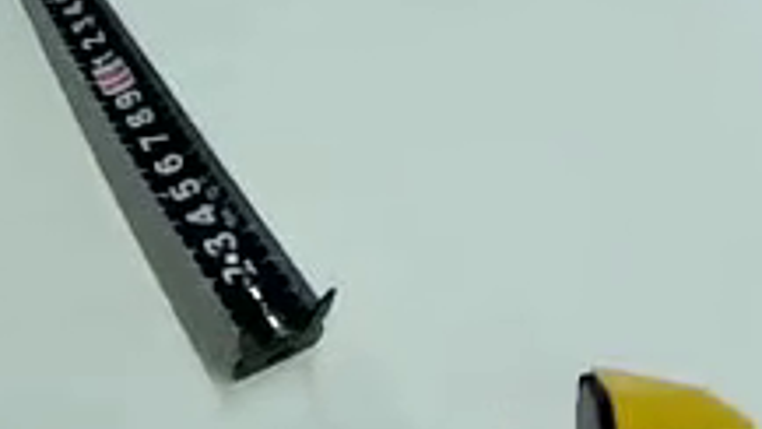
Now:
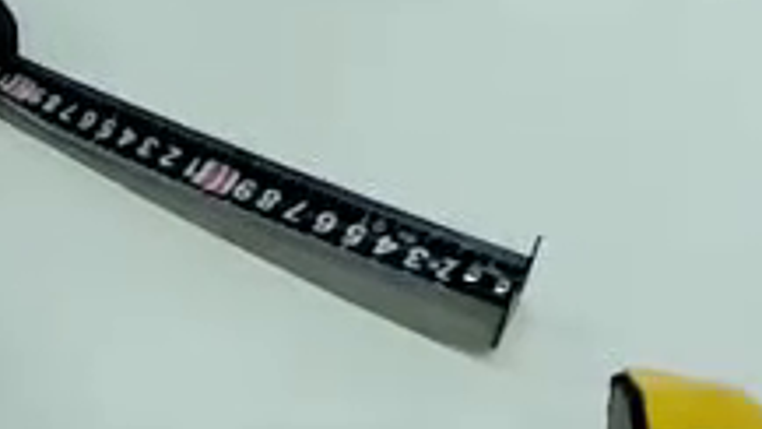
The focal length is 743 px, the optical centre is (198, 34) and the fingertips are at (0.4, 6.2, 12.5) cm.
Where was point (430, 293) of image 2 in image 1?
[200, 290]
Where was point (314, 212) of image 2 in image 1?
[166, 149]
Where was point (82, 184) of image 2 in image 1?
[19, 41]
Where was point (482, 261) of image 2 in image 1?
[276, 283]
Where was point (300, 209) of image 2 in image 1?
[158, 140]
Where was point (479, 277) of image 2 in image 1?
[261, 298]
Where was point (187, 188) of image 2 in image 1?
[84, 77]
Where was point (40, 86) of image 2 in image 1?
out of view
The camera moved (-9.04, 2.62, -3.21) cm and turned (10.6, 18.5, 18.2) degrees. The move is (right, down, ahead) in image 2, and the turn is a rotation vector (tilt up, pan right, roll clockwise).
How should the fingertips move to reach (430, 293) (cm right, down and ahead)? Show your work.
Match in image 1: (200, 290)
Lens distortion: large, but it has little effect on this depth
Corrected for the turn = (200, 290) rotated by (-10.6, -18.5, -18.2) degrees = (61, 493)
Parallax in x = 61 − 430 = -369 px
Pixels from centre = 61 − 198 = -137 px
Depth = (focal length × move right − pixels from centre × move ahead) ÷ parallax = (743 × (-9.04) − (-137) × (-3.21)) ÷ (-369) = (-6716.72 − 439.77) ÷ (-369) = -7156.49 ÷ (-369) = 19.4 cm
Right of the camera ≈ 6.6 cm
Down from the camera ≈ 7.3 cm
From the fingertips = (right, down, depth) − fingertips = (6.6, 7.3, 19.4) − (0.4, 6.2, 12.5) = (6.2, 1.1, 6.9) cm
Between the fingers? no
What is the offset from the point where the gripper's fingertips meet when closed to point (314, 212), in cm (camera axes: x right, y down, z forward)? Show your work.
Match in image 1: (166, 149)
Lens distortion: small
Corrected for the turn = (166, 149) rotated by (-10.6, -18.5, -18.2) degrees = (-24, 352)
Parallax in x = -24 − 314 = -338 px
Pixels from centre = -24 − 198 = -222 px
Depth = (focal length × move right − pixels from centre × move ahead) ÷ parallax = (743 × (-9.04) − (-222) × (-3.21)) ÷ (-338) = (-6716.72 − 712.62) ÷ (-338) = -7429.34 ÷ (-338) = 22.0 cm
Right of the camera = (x − centre x) × depth ÷ focal length = (314 − 198) × 22.0 ÷ 743 = 3.4 cm
Down from the camera = (y − centre y) × depth ÷ focal length = (212 − 34) × 22.0 ÷ 743 = 5.3 cm
From the fingertips = (right, down, depth) − fingertips = (3.4, 5.3, 22.0) − (0.4, 6.2, 12.5) = (3.0, -0.9, 9.5) cm
Between the fingers? no
